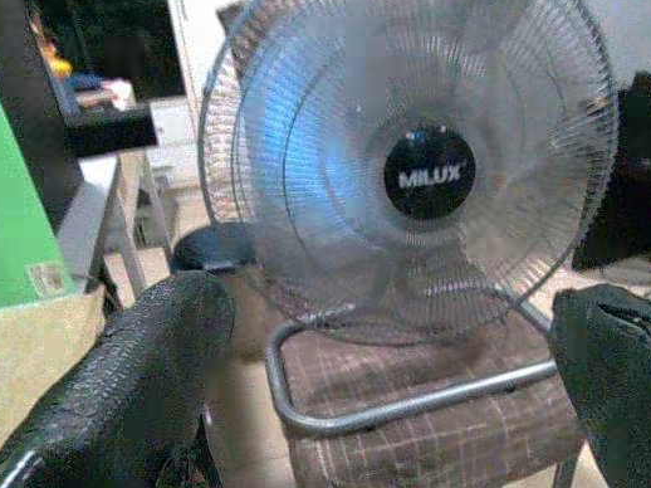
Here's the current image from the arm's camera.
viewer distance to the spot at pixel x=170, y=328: 7.6 cm
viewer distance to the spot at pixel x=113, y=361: 6.8 cm
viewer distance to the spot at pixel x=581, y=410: 8.6 cm
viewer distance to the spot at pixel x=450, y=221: 52.7 cm
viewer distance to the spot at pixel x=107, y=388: 6.4 cm
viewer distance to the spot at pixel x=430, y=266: 57.7 cm
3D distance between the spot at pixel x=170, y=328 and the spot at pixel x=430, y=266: 52.1 cm
